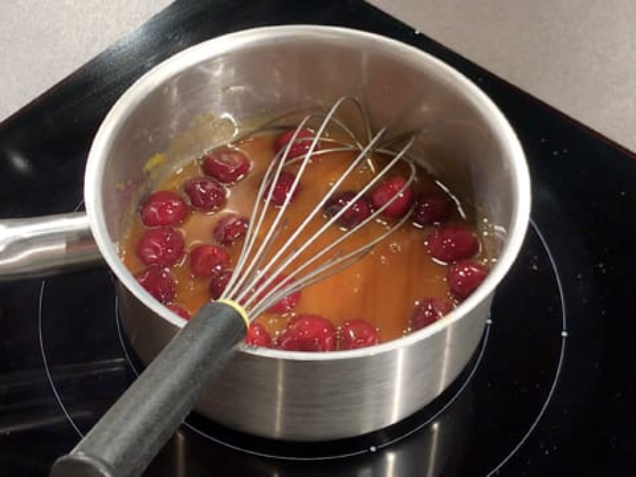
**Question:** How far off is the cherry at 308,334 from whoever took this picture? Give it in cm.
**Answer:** 50.8

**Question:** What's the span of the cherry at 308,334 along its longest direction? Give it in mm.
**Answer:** 22

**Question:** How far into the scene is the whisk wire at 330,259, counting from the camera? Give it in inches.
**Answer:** 21.6

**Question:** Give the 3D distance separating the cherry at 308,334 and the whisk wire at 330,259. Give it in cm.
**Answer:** 5.0

